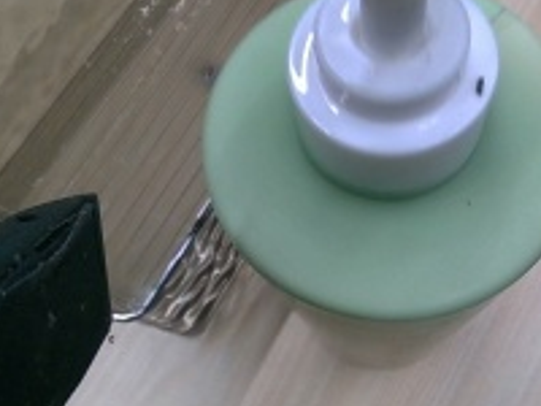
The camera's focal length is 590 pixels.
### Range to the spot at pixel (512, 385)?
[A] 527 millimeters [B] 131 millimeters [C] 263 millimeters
[C] 263 millimeters

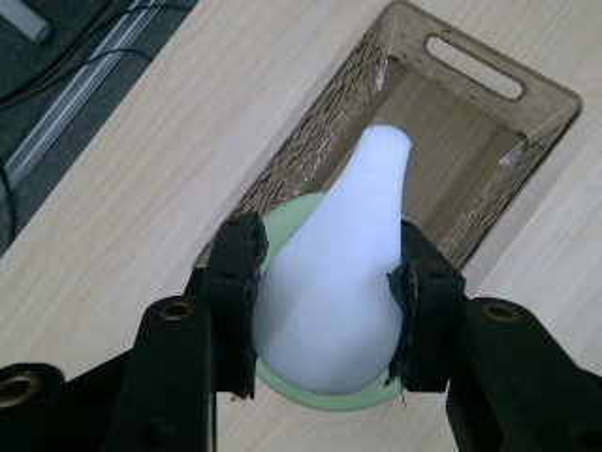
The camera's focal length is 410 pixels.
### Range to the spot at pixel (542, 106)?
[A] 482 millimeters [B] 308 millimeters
[B] 308 millimeters

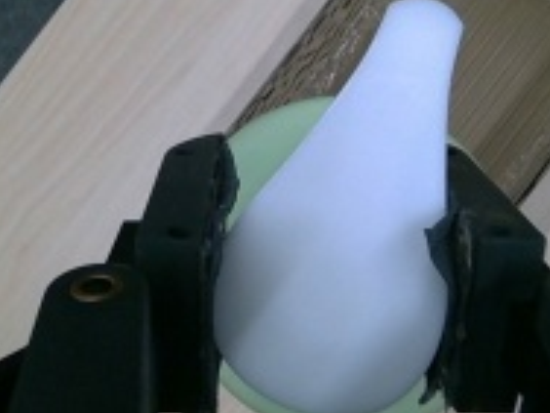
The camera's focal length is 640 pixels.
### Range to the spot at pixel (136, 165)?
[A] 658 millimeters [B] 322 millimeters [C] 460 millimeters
[C] 460 millimeters

